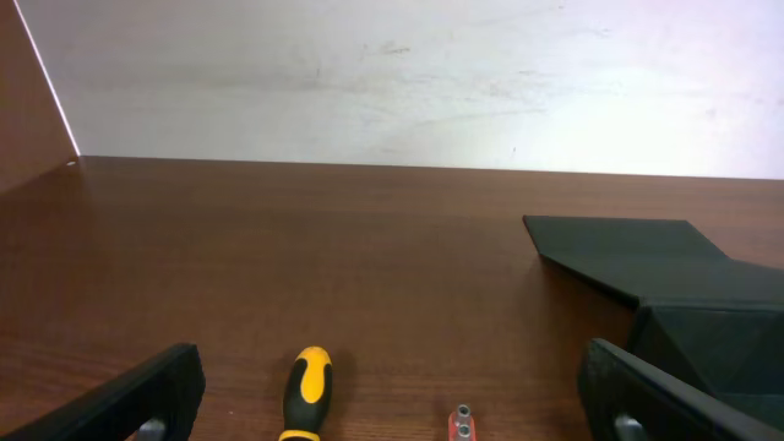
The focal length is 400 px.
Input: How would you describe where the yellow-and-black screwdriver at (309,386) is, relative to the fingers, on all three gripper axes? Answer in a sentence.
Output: Seen from the gripper's frame, the fingertips reach the yellow-and-black screwdriver at (309,386) by moving 5.2 centimetres left, 13.0 centimetres down and 10.7 centimetres forward.
